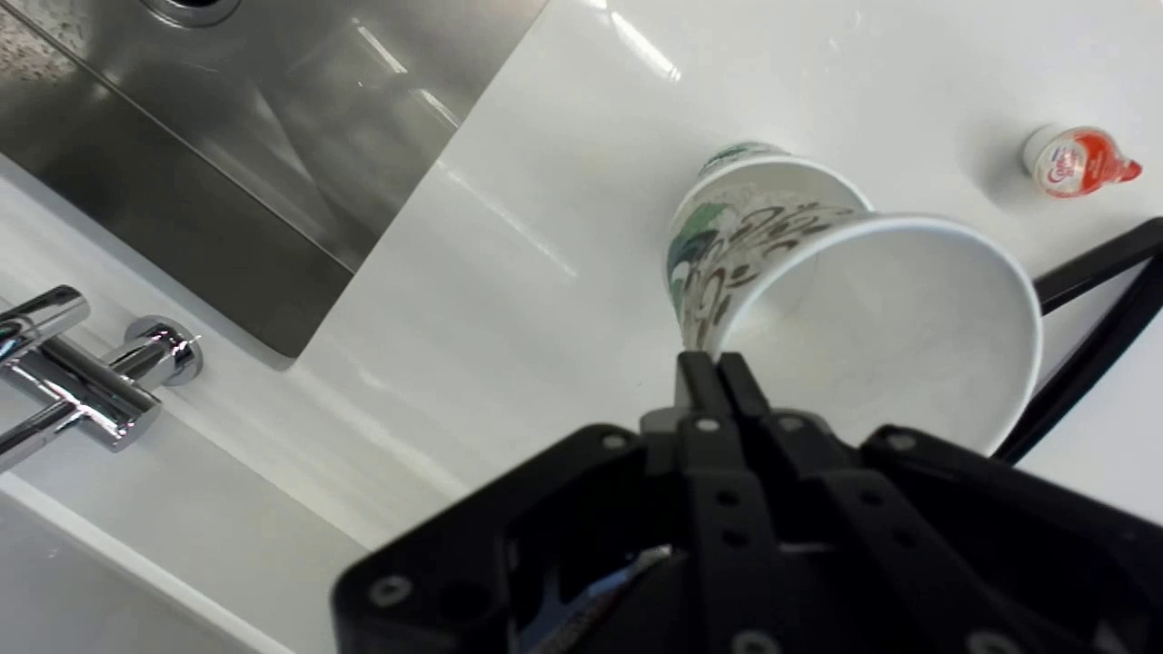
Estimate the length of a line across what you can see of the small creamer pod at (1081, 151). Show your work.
Actual span ≈ 3.3 cm
Edge pixels: (1081, 126), (1081, 195)
Span in pixels = 195 − 126 = 69 px
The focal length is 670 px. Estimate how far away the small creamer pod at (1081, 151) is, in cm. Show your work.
Distance from the camera = focal length × actual span ÷ span in pixels = 670 × 3.3 ÷ 69 = 32.0 cm
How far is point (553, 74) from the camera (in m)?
0.365
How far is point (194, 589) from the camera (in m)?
0.432
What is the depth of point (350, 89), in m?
0.558
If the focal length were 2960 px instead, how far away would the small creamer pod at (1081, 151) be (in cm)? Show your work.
Distance from the camera = focal length × actual span ÷ span in pixels = 2960 × 3.3 ÷ 69 = 141.6 cm
